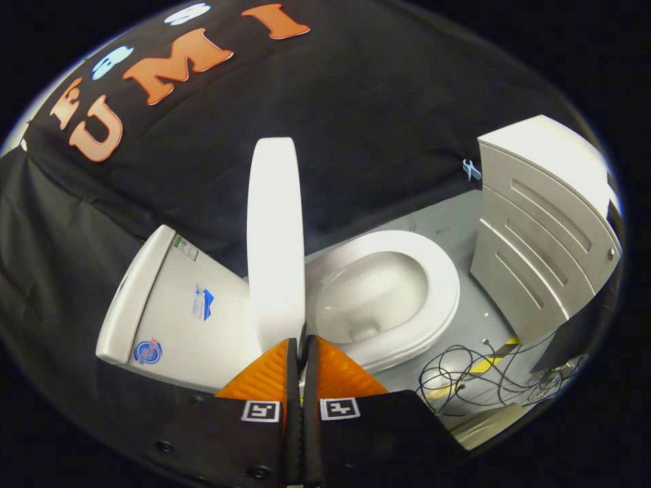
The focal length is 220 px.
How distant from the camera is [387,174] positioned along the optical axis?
3.467ft

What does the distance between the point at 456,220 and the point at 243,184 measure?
1.17 m

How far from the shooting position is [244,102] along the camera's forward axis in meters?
0.62

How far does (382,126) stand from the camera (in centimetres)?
84.0

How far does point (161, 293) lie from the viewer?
0.32 metres

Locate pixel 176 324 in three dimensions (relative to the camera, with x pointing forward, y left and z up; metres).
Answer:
(0.308, 0.271, -0.174)

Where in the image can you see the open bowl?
(382,298)

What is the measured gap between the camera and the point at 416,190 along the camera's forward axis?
1.19 meters

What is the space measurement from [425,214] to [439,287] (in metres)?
0.97

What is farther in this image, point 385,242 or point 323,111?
point 323,111

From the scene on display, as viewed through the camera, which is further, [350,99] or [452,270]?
[350,99]

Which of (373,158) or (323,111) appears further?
(373,158)

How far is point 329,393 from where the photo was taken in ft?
0.24

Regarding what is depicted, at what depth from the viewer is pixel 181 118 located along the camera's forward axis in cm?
56.6

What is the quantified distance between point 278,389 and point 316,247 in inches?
50.46

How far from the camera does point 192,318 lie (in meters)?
0.35

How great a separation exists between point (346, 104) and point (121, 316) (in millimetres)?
1046

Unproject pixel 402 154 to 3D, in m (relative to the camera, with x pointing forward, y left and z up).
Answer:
(0.976, -0.404, 0.516)
